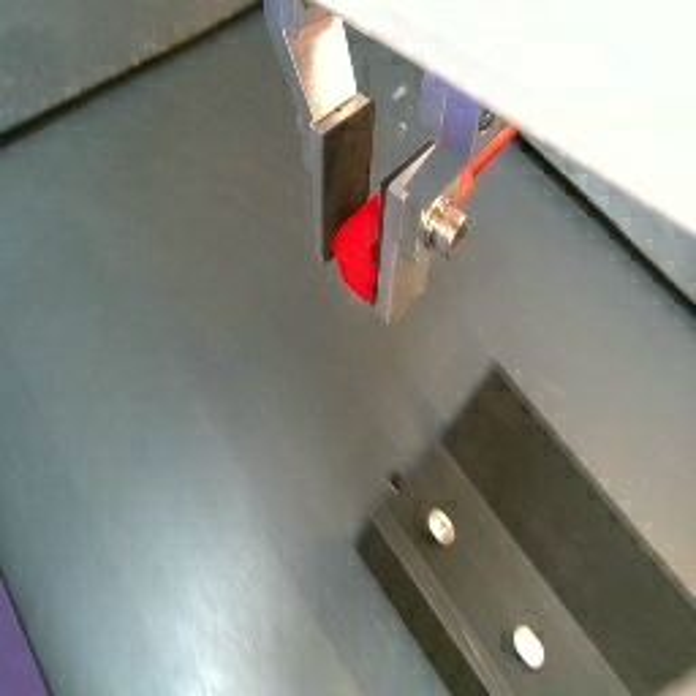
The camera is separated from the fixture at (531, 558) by 195 millimetres.
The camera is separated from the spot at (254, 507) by 199 millimetres.
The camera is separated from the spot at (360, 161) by 144 millimetres.
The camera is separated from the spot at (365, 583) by 192 millimetres.
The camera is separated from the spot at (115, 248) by 242 millimetres.
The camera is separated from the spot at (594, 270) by 271 millimetres.
